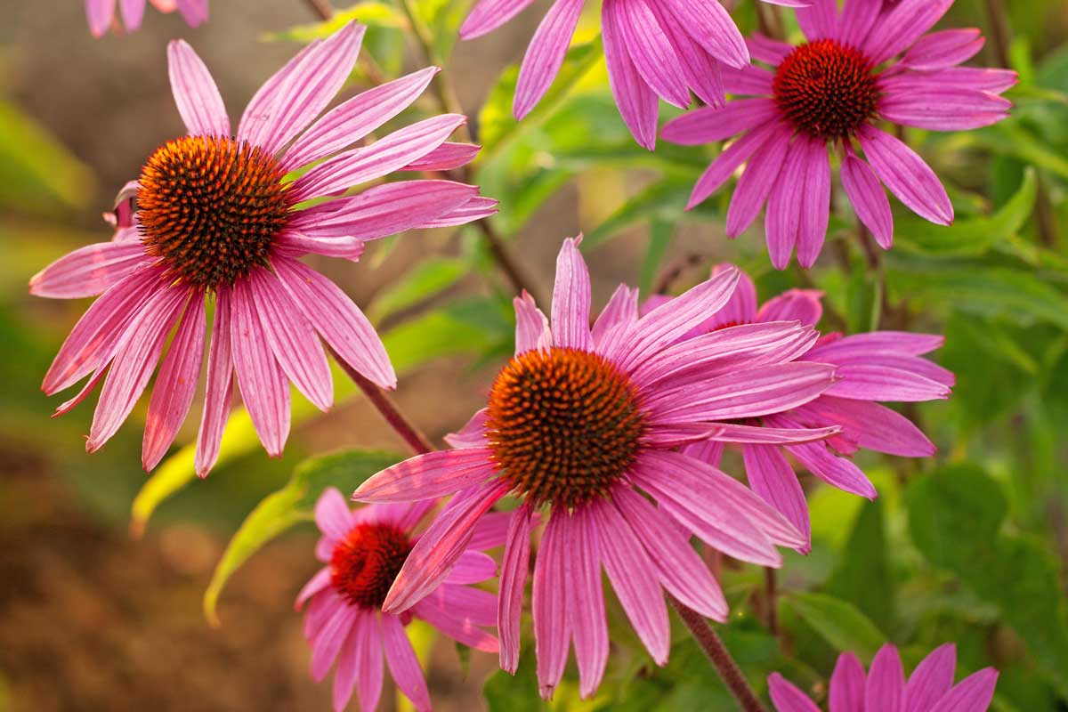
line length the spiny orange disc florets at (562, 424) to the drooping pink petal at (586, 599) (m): 0.036
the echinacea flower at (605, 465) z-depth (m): 0.310
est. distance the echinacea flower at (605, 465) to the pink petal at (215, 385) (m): 0.086
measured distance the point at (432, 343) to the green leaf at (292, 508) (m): 0.131
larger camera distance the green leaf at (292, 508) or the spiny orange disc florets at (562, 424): green leaf
